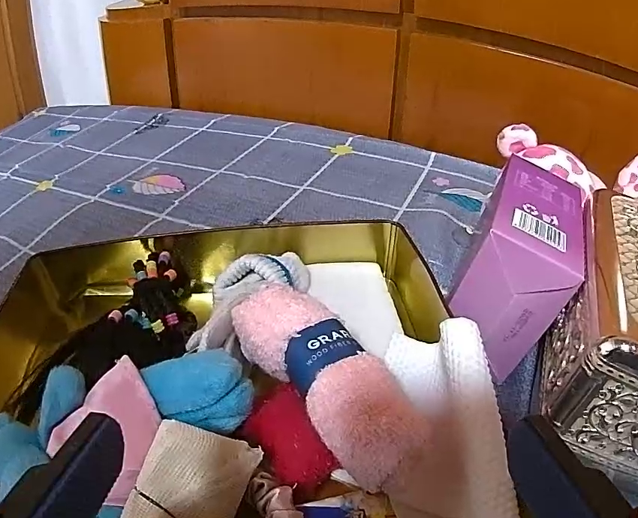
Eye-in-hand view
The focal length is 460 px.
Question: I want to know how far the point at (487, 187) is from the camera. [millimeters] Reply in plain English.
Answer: 476 mm or so.

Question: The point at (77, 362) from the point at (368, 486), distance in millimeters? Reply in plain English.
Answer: About 158 mm.

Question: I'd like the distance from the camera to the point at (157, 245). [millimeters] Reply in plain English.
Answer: Close to 312 mm.

